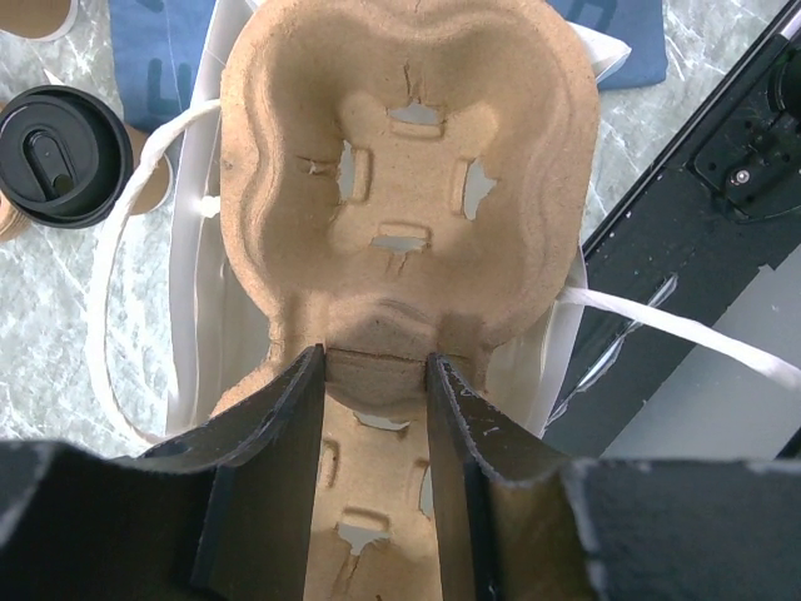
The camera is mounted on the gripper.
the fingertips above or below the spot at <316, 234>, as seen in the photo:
Below
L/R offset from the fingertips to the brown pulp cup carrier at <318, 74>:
Left by 2.0 centimeters
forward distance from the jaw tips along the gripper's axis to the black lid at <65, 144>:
18.2 centimeters
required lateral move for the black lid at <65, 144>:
Left
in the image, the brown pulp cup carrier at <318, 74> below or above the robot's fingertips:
Above
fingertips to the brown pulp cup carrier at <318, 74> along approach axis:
6.9 centimeters
